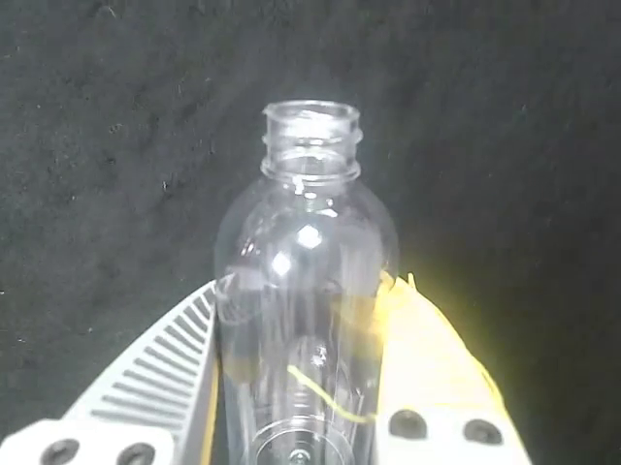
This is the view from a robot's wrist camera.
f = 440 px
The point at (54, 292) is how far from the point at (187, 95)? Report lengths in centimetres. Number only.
10.5
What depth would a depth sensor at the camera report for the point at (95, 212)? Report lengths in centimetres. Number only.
19.5
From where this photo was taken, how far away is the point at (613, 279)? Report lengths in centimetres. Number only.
18.7
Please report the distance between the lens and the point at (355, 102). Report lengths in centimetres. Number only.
18.9
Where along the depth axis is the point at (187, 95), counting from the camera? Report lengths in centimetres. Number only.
19.1
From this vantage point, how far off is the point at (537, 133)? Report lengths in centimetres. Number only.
18.7
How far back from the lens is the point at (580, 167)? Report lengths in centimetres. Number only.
18.7
